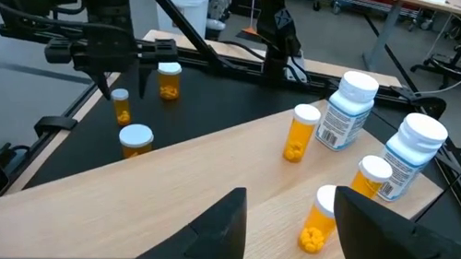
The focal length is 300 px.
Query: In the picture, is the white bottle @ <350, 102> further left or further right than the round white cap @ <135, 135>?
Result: right
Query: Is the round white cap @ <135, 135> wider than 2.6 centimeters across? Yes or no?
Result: yes
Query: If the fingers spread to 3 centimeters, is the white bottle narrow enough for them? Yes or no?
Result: no
